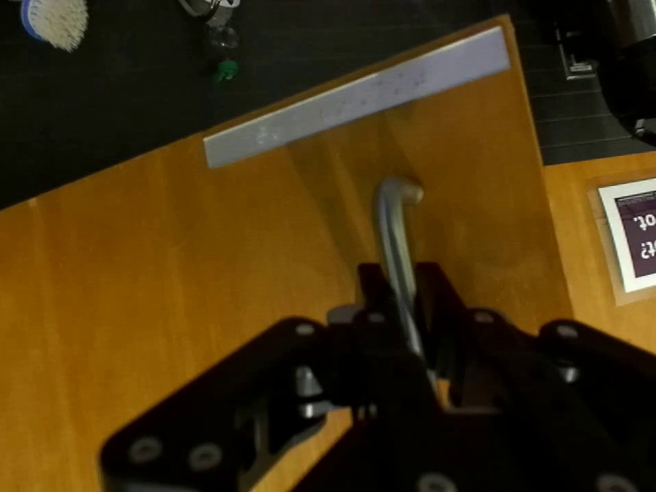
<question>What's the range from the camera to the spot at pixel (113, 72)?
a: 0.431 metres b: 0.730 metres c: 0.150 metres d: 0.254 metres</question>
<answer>b</answer>
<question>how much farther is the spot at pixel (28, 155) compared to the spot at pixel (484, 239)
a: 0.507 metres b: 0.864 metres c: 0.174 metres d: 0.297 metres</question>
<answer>a</answer>
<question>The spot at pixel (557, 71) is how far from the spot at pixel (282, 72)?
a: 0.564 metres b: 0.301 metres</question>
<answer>a</answer>
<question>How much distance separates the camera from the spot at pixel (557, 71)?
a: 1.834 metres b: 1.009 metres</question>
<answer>b</answer>
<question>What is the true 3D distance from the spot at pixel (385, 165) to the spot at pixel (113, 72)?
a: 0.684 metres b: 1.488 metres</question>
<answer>a</answer>
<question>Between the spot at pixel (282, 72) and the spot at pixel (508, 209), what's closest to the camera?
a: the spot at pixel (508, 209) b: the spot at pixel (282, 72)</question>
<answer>a</answer>
